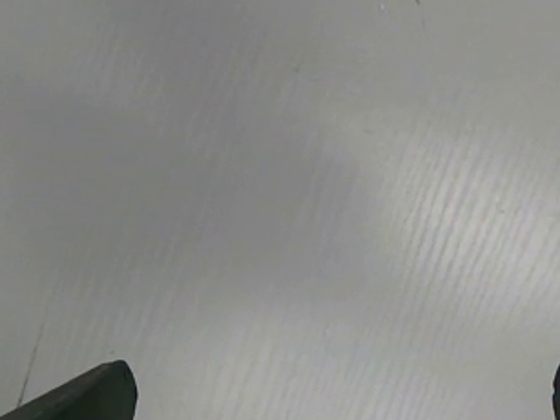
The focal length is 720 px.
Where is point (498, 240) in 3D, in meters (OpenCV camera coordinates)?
(0.086, 0.012, 0.277)

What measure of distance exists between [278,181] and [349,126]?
3.4cm

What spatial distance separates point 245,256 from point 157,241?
0.033 metres

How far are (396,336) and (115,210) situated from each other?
0.119m

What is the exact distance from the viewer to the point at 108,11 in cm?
26.7

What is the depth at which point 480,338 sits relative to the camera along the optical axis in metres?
0.283

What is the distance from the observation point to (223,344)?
0.284m

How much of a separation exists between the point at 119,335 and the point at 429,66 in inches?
6.18

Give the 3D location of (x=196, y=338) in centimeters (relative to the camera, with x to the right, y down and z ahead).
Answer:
(-3.4, 5.2, 28.4)

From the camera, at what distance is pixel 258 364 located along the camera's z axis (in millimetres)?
286

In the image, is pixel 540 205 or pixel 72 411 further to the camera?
pixel 540 205

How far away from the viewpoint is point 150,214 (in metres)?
0.277

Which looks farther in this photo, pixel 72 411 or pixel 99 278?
pixel 99 278

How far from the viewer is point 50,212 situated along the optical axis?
0.909 ft

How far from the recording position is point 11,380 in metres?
0.287

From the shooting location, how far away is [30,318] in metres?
0.283

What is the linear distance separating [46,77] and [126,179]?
0.045m

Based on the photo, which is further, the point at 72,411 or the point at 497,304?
the point at 497,304

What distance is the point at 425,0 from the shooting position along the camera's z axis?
265 millimetres

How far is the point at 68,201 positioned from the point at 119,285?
3.6 cm

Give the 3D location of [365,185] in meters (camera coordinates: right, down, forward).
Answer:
(0.032, -0.009, 0.275)
